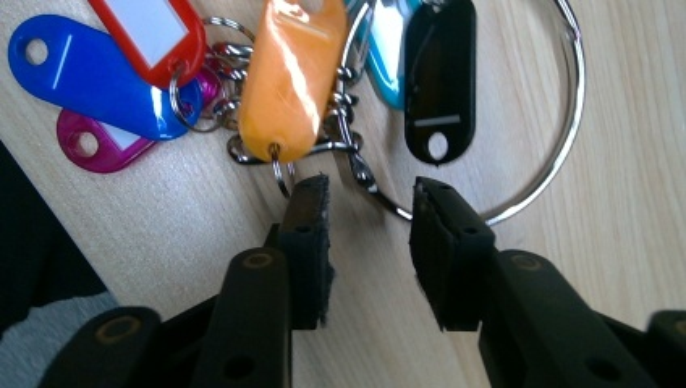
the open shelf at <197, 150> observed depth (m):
Not in the image.
black tag (x, y):
<439, 80>
the key tags at <283, 80> depth estimate (m):
0.091
sensor-to-red tag at <149, 31> distance (m):
0.090
